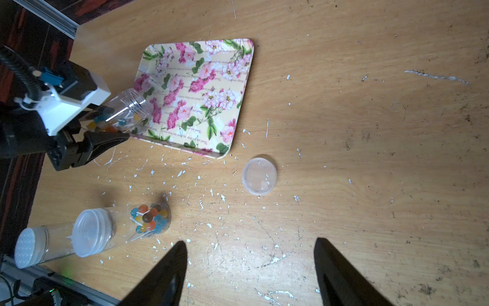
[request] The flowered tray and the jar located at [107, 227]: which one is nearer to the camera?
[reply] The jar
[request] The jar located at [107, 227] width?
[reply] 52 mm
